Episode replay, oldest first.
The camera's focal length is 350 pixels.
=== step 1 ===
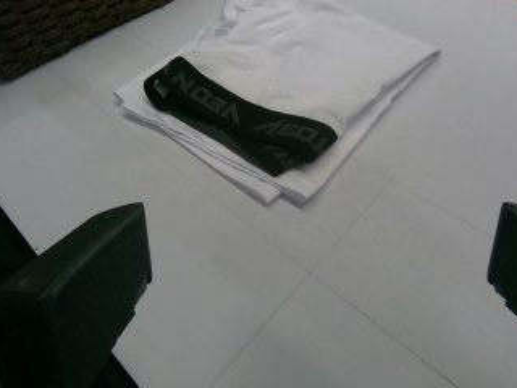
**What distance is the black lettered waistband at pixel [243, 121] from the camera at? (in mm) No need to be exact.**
280 mm

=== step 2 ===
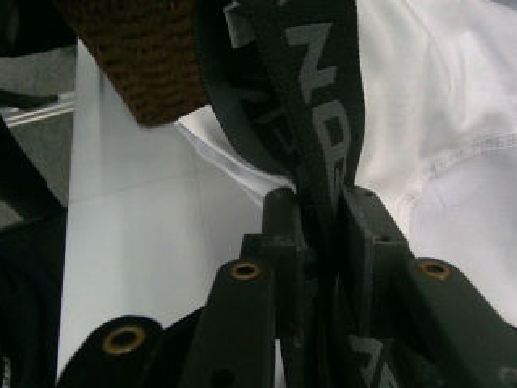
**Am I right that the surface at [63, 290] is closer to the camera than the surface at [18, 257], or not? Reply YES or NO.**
YES

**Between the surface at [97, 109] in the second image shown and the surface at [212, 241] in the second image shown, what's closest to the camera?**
The surface at [212, 241] in the second image shown

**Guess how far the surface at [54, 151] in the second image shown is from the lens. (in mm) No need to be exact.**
1209 mm

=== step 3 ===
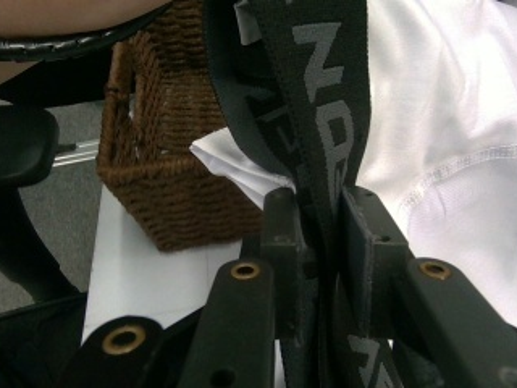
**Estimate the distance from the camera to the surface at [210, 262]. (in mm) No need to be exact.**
322 mm

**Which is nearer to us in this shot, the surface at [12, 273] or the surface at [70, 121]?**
The surface at [12, 273]

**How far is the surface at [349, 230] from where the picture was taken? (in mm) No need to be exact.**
82 mm

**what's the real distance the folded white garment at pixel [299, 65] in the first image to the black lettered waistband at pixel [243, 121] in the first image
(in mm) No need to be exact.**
89 mm

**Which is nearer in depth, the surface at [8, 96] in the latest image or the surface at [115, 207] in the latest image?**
The surface at [115, 207] in the latest image

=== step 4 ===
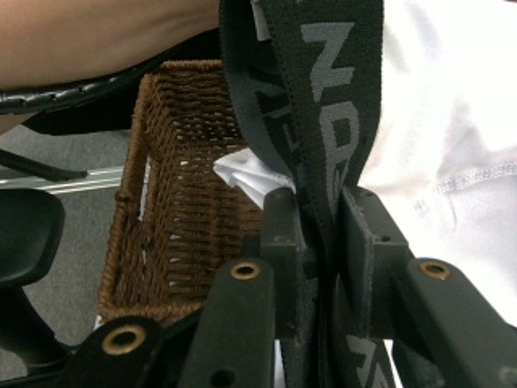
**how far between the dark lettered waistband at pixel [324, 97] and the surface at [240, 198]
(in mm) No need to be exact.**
312 mm

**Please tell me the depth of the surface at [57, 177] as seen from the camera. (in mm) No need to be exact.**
1322 mm

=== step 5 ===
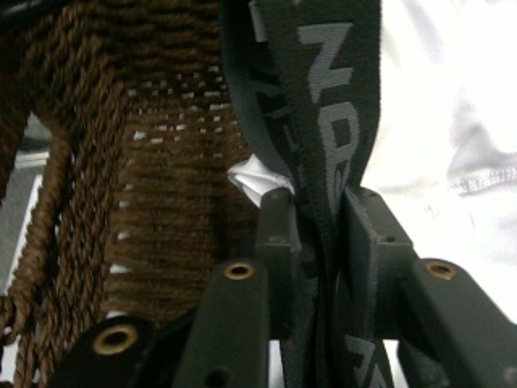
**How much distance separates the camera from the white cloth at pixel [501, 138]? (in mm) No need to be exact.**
204 mm

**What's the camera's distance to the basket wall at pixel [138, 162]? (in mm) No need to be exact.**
248 mm

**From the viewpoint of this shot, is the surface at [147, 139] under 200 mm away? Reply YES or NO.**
NO

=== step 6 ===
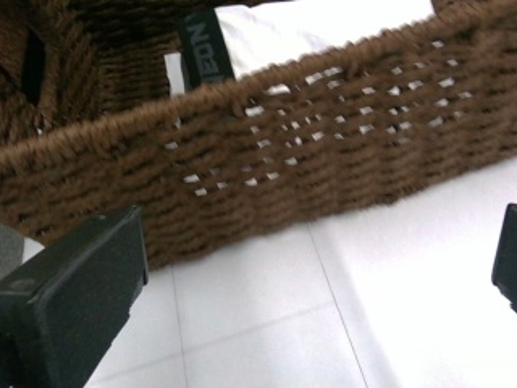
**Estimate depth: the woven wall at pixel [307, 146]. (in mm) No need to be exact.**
164 mm

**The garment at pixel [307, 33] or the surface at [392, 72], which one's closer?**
The surface at [392, 72]

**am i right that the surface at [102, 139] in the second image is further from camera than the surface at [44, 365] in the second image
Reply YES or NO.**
YES

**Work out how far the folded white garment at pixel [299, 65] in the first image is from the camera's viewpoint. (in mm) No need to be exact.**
321 mm

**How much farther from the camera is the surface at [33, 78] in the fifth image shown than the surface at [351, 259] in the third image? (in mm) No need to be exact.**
82 mm

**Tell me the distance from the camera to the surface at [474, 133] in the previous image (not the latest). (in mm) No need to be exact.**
209 mm

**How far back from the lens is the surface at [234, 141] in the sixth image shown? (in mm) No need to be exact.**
153 mm

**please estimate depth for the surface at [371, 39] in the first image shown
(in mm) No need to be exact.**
333 mm

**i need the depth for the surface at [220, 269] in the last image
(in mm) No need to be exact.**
224 mm

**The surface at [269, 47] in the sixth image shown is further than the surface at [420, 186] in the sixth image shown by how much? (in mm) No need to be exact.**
85 mm

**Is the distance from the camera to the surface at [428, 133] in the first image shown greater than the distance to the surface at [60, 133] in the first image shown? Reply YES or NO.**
NO

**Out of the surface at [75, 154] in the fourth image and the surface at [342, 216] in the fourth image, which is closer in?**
The surface at [342, 216] in the fourth image

